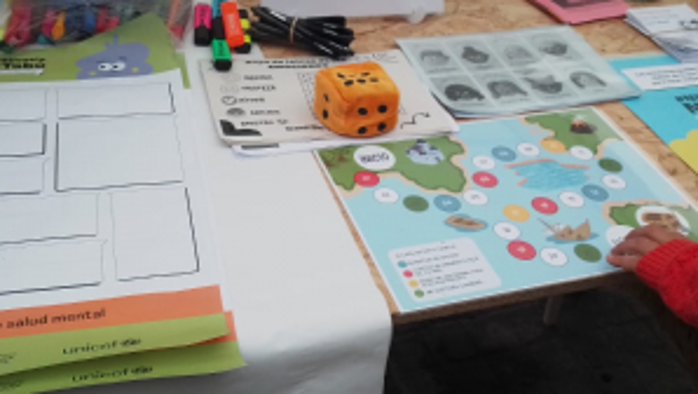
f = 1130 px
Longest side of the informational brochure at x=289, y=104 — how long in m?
About 0.30 m, I think.
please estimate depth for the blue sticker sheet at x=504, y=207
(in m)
Roughly 1.29 m.
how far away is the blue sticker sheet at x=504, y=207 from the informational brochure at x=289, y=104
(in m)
The distance is about 0.31 m.
